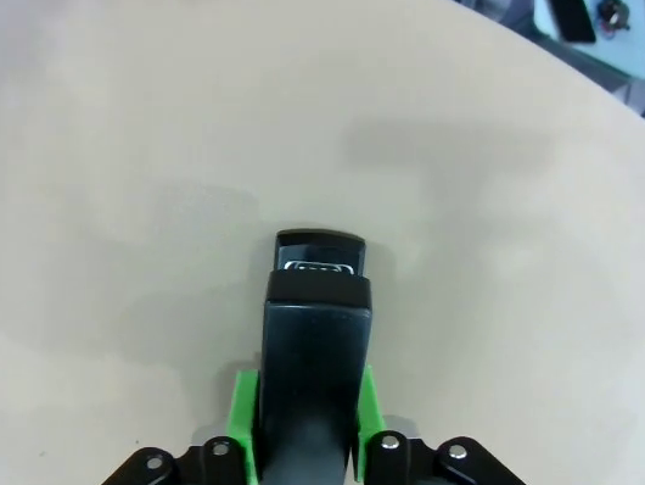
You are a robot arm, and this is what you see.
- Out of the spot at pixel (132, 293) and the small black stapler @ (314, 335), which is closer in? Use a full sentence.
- In the comparison between the spot at pixel (132, 293) and the small black stapler @ (314, 335), the closer to the camera is the small black stapler @ (314, 335).
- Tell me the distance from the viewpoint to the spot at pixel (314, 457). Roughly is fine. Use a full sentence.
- The camera is separated from the spot at pixel (314, 457) by 12cm.
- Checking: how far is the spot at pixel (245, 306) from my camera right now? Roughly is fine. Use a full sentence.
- Relative to the camera, the spot at pixel (245, 306) sits at a depth of 16cm.
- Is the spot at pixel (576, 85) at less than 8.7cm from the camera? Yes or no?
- No.
